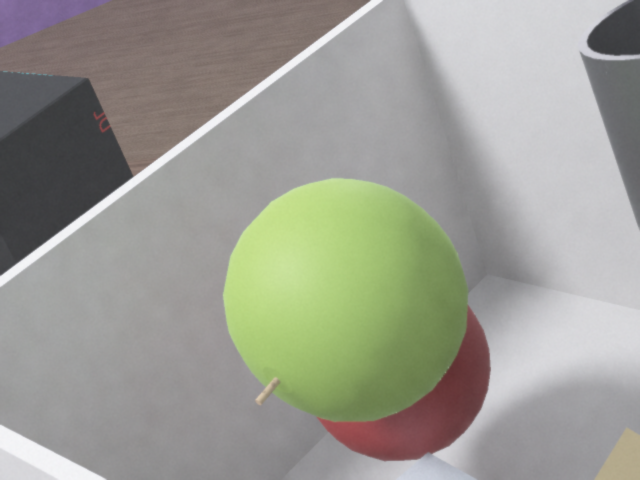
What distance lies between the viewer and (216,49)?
3314mm

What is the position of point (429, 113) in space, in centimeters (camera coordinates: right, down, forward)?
(5.3, -6.1, 61.7)

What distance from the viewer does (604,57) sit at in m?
0.398

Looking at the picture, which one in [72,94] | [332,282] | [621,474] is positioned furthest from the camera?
[72,94]

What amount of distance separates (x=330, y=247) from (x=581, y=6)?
0.191 m

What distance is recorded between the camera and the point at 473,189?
25.12 inches

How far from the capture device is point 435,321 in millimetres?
402

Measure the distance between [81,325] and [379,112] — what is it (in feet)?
0.594

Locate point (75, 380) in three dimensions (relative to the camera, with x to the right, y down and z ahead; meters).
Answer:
(-0.096, 0.055, 0.497)

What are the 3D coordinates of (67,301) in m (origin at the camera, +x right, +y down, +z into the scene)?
(-0.097, 0.024, 0.488)

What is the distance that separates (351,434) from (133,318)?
10.2cm

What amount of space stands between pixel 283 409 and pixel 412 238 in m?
0.199

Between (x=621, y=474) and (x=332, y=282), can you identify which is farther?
(x=332, y=282)

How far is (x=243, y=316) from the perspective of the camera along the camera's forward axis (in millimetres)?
410

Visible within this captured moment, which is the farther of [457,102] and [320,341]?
[457,102]

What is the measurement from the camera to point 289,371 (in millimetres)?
405

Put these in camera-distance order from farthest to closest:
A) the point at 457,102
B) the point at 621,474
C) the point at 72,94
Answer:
the point at 457,102, the point at 72,94, the point at 621,474

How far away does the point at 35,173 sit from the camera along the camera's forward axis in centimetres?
52.8

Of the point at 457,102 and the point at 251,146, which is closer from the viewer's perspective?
the point at 251,146

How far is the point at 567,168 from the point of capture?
22.97 inches

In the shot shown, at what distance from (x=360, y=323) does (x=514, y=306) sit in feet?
0.866

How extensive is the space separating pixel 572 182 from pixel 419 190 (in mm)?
76

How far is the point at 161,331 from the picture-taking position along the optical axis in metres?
0.523
